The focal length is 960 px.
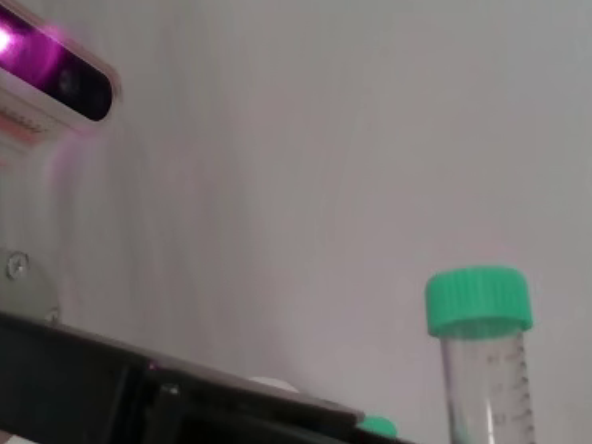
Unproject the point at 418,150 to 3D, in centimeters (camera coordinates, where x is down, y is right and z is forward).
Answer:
(-4.4, 7.7, 60.3)

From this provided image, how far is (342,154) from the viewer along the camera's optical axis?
26.32 inches

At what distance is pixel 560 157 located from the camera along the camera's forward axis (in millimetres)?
512

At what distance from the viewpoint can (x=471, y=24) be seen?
1.807 feet

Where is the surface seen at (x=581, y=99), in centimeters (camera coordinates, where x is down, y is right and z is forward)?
(-6.2, 14.5, 49.5)

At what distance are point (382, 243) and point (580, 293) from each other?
163 mm

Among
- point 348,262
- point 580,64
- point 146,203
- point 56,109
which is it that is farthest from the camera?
point 146,203

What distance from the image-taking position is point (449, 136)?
1.901ft

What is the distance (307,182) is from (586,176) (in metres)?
0.253

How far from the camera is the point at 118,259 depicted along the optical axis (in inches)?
40.17

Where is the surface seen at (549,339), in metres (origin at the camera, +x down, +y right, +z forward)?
(0.064, 0.139, 0.540)

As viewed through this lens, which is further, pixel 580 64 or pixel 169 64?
pixel 169 64

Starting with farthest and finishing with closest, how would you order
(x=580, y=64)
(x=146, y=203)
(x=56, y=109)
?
(x=146, y=203) → (x=580, y=64) → (x=56, y=109)

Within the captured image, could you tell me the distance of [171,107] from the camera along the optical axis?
2.847 feet

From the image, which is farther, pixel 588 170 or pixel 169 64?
pixel 169 64

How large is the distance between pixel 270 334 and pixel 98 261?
344mm

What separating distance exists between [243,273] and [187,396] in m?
0.620

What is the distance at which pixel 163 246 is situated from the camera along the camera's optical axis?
3.039ft

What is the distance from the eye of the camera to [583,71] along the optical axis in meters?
0.492

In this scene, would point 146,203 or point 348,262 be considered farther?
point 146,203

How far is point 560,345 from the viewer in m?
0.534

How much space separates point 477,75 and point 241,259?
31.7cm

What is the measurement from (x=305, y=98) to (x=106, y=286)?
0.454 m
